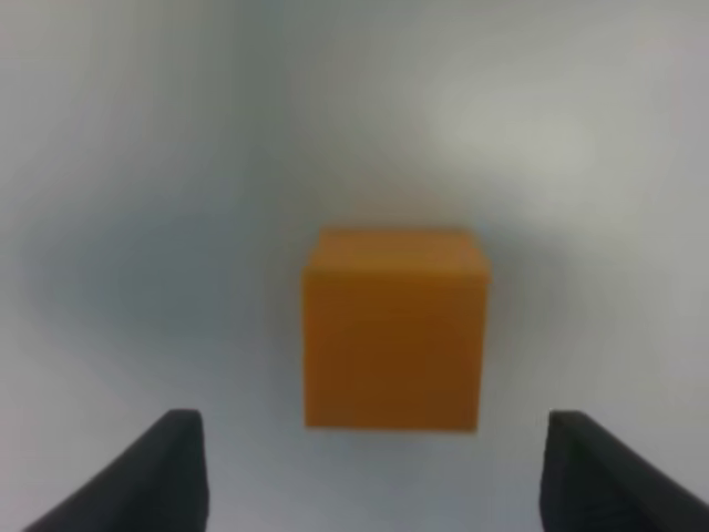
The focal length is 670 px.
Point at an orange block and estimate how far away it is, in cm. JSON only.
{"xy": [394, 298], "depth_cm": 13.9}
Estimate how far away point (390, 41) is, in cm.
15.7
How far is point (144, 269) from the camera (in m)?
0.176
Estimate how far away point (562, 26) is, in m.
0.155
